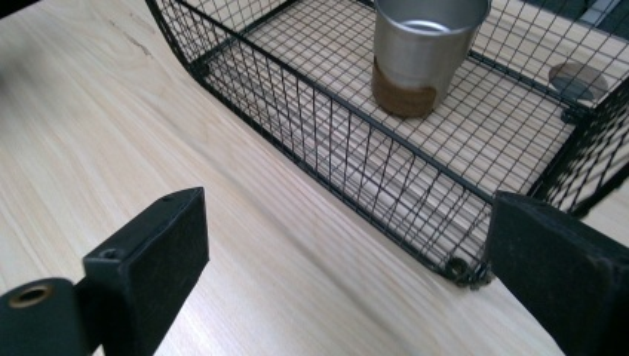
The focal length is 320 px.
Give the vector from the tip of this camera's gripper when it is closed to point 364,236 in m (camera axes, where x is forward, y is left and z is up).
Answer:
(0.124, -0.028, -0.036)

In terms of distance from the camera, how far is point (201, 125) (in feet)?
0.976

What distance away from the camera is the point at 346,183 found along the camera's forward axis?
0.257m

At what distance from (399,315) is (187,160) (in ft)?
0.680

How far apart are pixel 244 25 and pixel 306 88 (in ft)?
0.420

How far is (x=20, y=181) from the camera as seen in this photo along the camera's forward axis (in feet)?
0.911

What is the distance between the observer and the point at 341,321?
21.0cm

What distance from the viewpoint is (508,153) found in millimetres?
262

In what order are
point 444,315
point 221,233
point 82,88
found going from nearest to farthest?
point 444,315 < point 221,233 < point 82,88

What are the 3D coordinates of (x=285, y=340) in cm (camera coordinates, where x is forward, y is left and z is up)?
(20.6, 1.8, -10.4)

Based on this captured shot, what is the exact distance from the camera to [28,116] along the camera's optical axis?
1.035 ft

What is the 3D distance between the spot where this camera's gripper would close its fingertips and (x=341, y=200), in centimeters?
13.9

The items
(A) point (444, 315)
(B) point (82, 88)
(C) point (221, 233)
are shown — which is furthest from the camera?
(B) point (82, 88)

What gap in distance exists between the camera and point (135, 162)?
28.1 cm

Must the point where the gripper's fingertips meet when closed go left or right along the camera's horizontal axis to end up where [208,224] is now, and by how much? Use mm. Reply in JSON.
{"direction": "left", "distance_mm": 90}

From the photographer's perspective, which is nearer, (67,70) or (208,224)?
(208,224)

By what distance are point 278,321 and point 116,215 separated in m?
0.156

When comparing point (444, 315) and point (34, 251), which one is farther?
point (34, 251)

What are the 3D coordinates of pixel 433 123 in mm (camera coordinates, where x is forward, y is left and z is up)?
(280, -104, 47)

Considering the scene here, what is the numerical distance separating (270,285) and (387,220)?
96 millimetres

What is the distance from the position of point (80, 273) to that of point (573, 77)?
1.463 feet

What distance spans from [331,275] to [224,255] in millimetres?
79

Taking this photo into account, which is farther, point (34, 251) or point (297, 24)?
point (297, 24)

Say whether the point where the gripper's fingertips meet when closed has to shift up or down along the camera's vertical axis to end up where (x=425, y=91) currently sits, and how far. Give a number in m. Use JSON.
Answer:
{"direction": "up", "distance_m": 0.075}

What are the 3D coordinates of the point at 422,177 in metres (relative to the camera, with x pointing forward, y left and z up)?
(0.255, -0.085, 0.000)

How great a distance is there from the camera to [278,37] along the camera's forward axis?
1.150 feet

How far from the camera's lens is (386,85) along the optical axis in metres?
0.262
